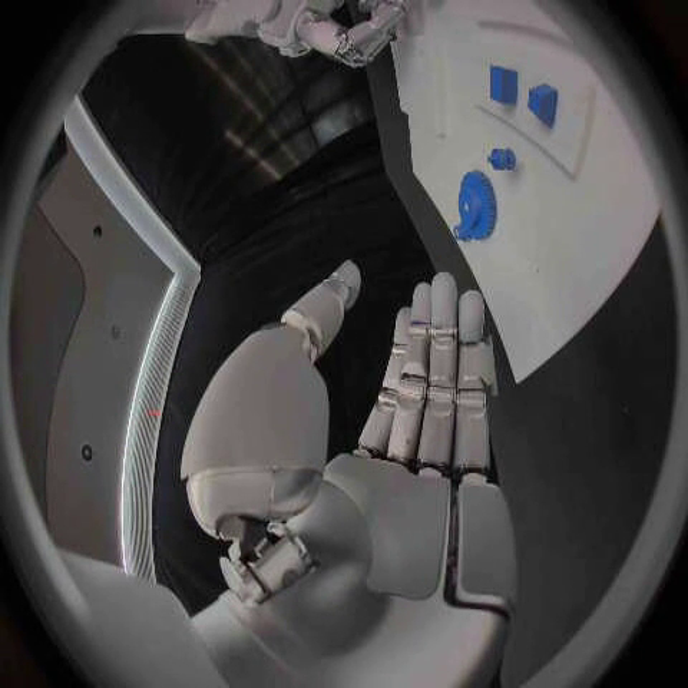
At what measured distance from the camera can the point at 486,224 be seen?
16.1 centimetres

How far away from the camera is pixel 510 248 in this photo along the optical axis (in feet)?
0.470
